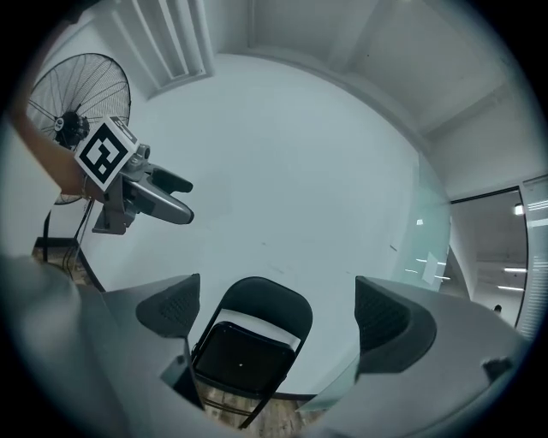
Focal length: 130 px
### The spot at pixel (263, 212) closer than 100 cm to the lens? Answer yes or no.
yes

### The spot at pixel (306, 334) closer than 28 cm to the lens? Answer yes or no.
no

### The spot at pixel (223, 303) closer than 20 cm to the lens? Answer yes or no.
no

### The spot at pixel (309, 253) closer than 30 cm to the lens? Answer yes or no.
no

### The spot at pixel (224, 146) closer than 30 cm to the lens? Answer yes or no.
no

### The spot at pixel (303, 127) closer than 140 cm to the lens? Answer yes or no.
yes

